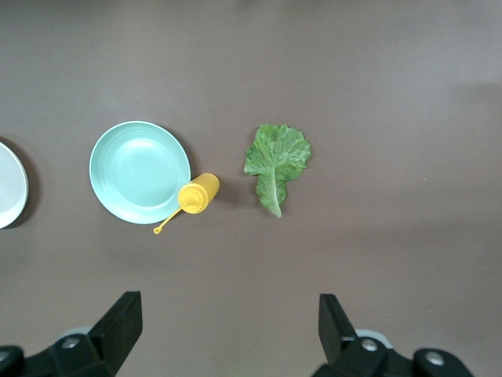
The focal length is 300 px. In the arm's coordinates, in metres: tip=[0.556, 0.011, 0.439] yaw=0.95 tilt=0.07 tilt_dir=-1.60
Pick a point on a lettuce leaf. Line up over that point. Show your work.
Lettuce leaf: pixel (277, 161)
Going straight down, the gripper lands at: (257, 186)
Gap right in the picture ≈ 0.037 m
Gap up in the picture ≈ 0.048 m
Picture right, in the arm's axes = (cos(yaw), sin(yaw)) = (cos(0.95), sin(0.95)) = (0.582, 0.813)
Picture up, in the arm's axes = (-sin(yaw), cos(yaw)) = (-0.813, 0.582)
Move = gap right · picture right + gap up · picture up = 0.037 · (0.582, 0.813) + 0.048 · (-0.813, 0.582) = (-0.017, 0.058) m
New position = tip + move = (0.556, 0.011) + (-0.017, 0.058) = (0.539, 0.069) m
Length of the move = √((-0.017)² + 0.058²) = 0.060 m
Lined up before the move (within 0.02 m)? 0.060 ≥ 0.02, so no
